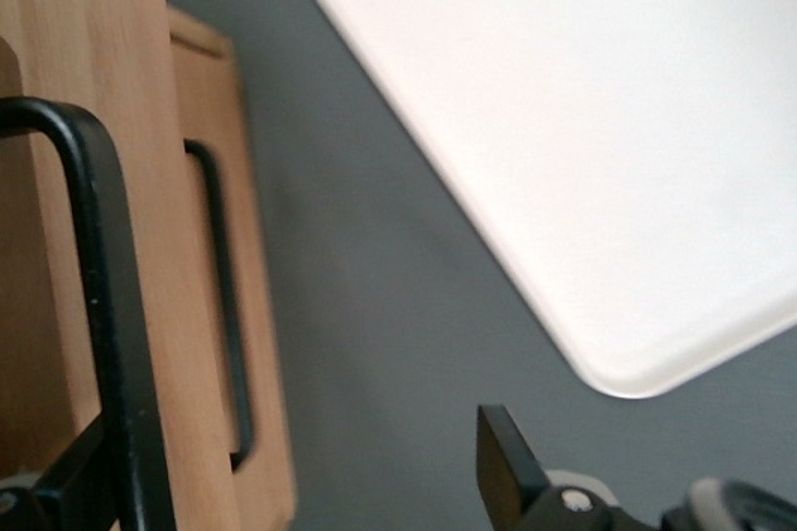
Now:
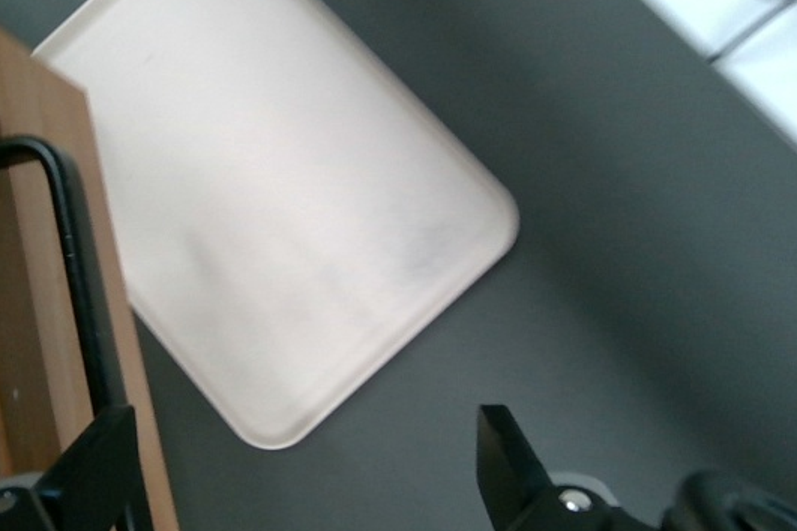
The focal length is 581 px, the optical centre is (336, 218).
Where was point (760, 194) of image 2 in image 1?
out of view
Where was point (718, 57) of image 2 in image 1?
out of view
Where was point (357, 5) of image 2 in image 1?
out of view
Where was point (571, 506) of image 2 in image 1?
on the gripper
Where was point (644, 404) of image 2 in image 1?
out of view
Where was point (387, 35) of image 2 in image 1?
out of view
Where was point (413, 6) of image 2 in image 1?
out of view
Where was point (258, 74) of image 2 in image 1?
out of view
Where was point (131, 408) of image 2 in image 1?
on the gripper
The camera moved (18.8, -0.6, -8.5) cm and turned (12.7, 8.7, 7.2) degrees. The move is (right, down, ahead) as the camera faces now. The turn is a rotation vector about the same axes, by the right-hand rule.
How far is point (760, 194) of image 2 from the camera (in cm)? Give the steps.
Match in image 1: out of view, so can't triangulate
Estimated depth ≈ 43.1 cm
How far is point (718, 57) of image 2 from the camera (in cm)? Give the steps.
Match in image 1: out of view, so can't triangulate
Estimated depth ≈ 44.3 cm
